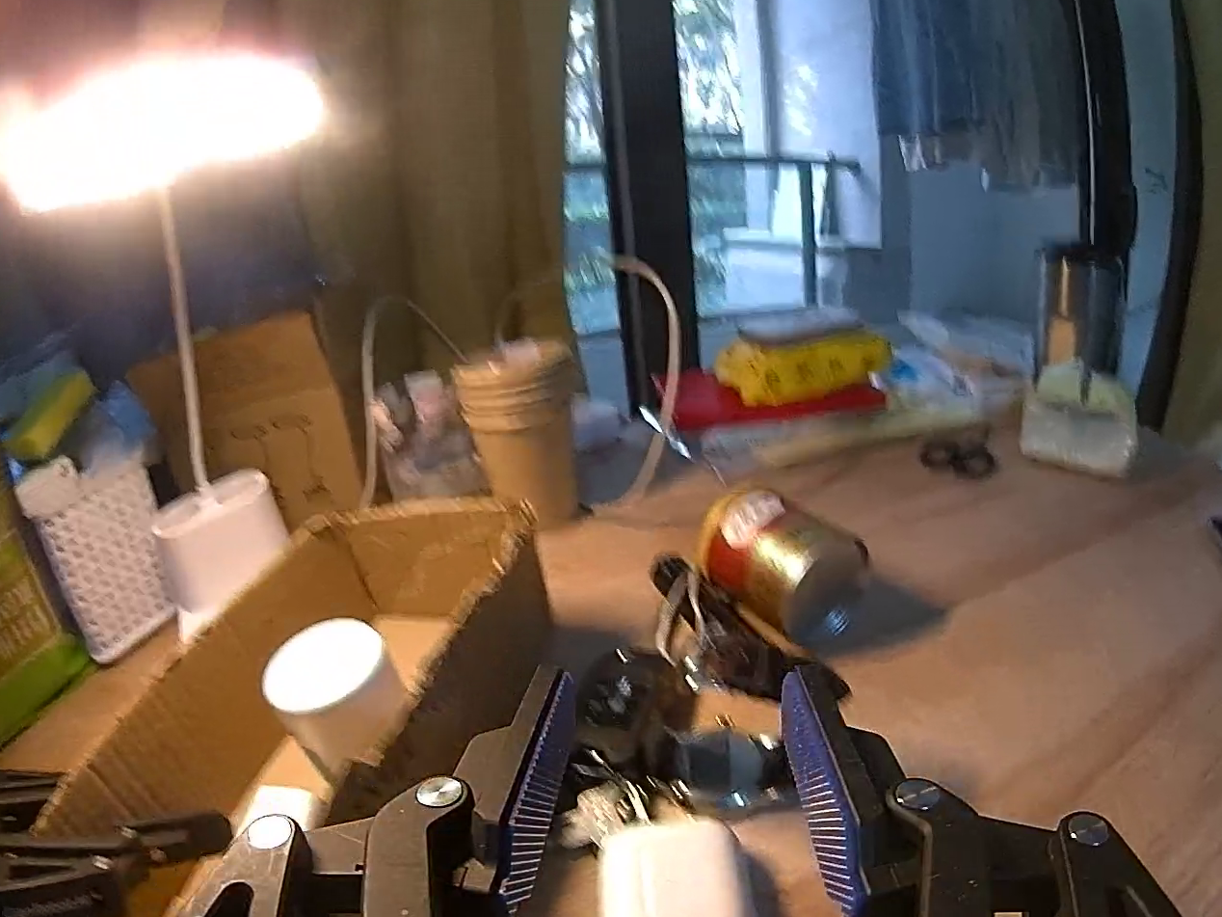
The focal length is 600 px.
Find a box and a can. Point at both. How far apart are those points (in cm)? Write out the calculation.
Box: pixel (270, 395), depth ≈ 31.8 cm
Can: pixel (794, 569), depth ≈ 24.4 cm
Difference across the image ≈ 33.2 cm
Depth difference = 31.8 - 24.4 = 7.4 cm
Total distance = √(difference across the image² + depth difference²) = √(33.2² + 7.4²) = 34.0 cm
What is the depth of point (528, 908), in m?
0.163
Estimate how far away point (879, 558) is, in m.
0.322
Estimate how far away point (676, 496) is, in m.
0.412
